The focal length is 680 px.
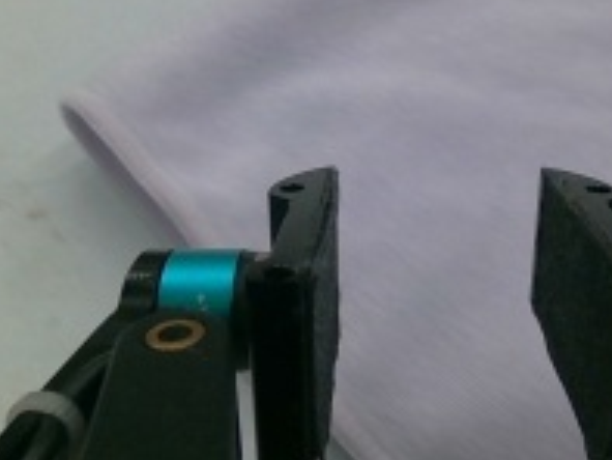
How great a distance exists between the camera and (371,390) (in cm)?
16.7

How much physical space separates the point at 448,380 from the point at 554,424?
1.05 inches

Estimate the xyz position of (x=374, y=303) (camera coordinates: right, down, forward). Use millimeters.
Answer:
(18, 19, 179)

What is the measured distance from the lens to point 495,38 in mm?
223

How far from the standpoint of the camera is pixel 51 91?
23.0cm

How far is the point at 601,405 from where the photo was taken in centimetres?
8.0

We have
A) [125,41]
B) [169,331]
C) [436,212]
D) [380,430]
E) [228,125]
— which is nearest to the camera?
[169,331]

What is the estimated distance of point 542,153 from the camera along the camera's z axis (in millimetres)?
197

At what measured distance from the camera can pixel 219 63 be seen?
9.02 inches

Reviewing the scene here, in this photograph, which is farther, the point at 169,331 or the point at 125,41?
the point at 125,41

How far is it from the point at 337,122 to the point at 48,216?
90 millimetres

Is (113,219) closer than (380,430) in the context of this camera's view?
No

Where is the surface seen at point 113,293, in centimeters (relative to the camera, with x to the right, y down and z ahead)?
(-5.1, 1.7, 18.9)

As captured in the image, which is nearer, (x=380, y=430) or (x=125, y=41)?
(x=380, y=430)

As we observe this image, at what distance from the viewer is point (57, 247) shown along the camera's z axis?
199mm

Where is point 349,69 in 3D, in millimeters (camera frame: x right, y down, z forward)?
(15, -53, 222)

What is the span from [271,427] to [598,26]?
199 mm

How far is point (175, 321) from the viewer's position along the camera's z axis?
0.245ft

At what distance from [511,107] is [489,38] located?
0.103 feet

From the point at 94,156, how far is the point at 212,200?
42mm

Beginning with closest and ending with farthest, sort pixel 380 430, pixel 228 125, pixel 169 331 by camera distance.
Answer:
pixel 169 331 → pixel 380 430 → pixel 228 125

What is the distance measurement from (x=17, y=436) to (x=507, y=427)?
122 mm

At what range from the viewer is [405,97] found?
214mm
